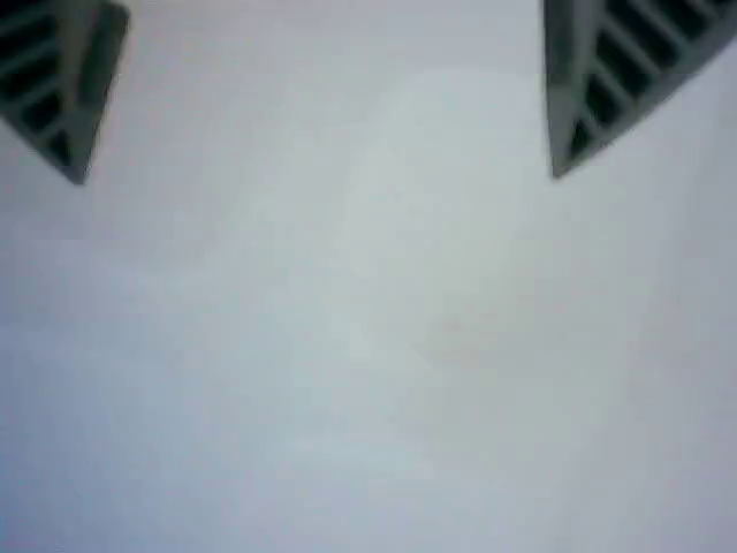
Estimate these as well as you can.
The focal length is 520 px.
Prompt: For this image, determine the depth of the point at column 54, row 184. [m]
Response: 0.206

Prompt: Camera-to-point at column 428, row 141 range? [m]
Response: 0.212

Prompt: depth from camera for the point at column 717, row 394
[m]
Response: 0.196

Prompt: How much distance separates the camera from the point at column 279, row 169? [m]
Response: 0.210

Prompt: distance between the point at column 717, row 394 and the point at column 424, row 243? [m]
Response: 0.124

Prompt: Distance of the point at column 715, row 217 from the lens? [m]
Response: 0.206

Prompt: Is the point at column 285, row 372 nearer than 0.1 m to the camera or not?
Response: No.

Prompt: Between the point at column 285, row 372 and the point at column 54, row 184, what's the distance? [m]
Response: 0.118

